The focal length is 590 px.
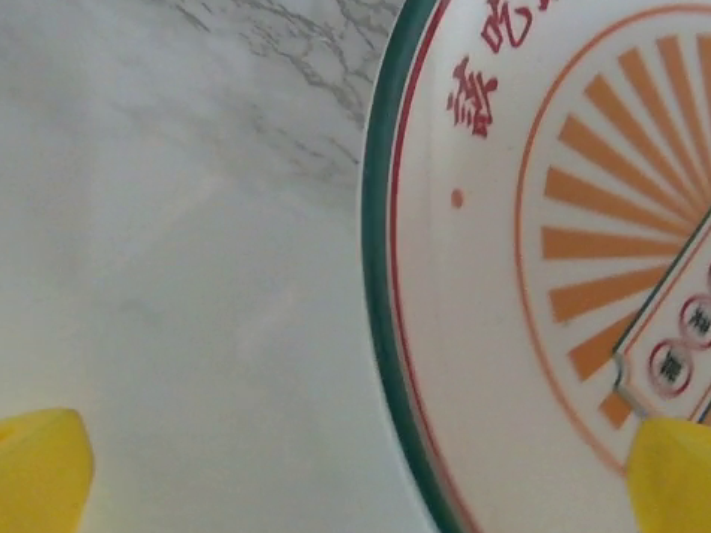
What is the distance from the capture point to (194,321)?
0.108m

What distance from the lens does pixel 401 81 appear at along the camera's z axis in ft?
0.326

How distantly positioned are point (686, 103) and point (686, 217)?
1.14 inches

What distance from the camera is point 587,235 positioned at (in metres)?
0.132

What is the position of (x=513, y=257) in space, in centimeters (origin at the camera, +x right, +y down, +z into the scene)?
(3.3, -0.2, 12.3)

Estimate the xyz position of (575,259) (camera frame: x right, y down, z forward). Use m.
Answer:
(0.049, -0.002, 0.130)

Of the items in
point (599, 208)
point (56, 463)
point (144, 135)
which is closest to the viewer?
point (56, 463)

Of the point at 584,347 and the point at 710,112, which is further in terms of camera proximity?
the point at 710,112

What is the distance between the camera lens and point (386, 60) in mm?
100

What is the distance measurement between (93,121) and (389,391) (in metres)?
0.071

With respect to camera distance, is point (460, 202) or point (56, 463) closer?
point (56, 463)

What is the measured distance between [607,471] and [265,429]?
0.074m

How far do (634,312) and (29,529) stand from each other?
124mm

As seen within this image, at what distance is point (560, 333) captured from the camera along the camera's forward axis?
0.125 meters

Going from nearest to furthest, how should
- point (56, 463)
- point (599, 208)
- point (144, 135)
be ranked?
point (56, 463) → point (144, 135) → point (599, 208)

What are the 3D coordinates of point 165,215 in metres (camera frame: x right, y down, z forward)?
(-0.035, -0.009, 0.108)

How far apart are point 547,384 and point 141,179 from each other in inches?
3.57

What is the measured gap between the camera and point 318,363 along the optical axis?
0.374ft

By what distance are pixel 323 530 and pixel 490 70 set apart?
0.317 ft

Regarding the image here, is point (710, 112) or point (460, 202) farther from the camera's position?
point (710, 112)

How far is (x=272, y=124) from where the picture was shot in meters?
0.116

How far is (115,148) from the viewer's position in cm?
10.6

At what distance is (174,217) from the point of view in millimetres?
108
